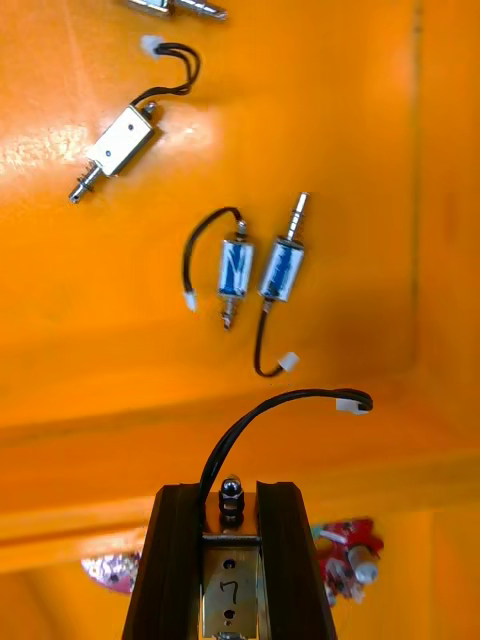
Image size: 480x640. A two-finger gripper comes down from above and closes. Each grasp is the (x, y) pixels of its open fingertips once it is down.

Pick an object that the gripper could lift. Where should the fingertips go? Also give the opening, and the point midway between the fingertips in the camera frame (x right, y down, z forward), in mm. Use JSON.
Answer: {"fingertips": [[92, 114], [156, 172]], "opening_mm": 38, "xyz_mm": [-49, -77, 181]}

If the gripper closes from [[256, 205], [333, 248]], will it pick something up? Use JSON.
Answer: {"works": true}

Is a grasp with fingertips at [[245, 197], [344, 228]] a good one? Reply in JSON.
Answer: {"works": true}

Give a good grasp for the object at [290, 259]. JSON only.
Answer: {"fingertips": [[260, 221], [319, 234]]}

